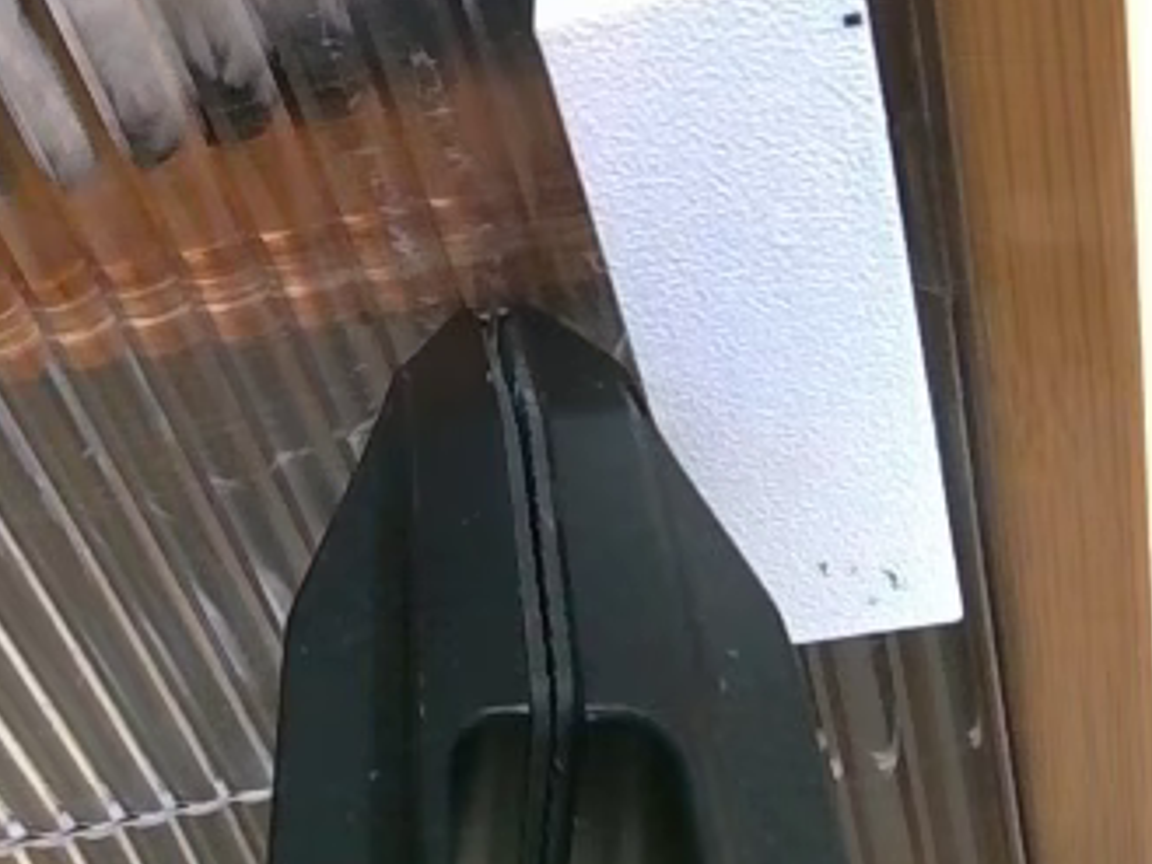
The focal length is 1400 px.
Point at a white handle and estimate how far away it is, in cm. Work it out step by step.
Location: (751, 229)
Edges: (610, 279), (904, 230)
Apparent size = √((904 − 610)² + (279 − 230)²) = 298 px
Real size ≈ 1.8 cm
Distance = focal length × real size ÷ apparent size = 1400 × 1.8 ÷ 298 = 8.5 cm
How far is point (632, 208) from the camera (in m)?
0.086
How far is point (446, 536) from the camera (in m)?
0.078
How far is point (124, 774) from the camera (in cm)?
14.3
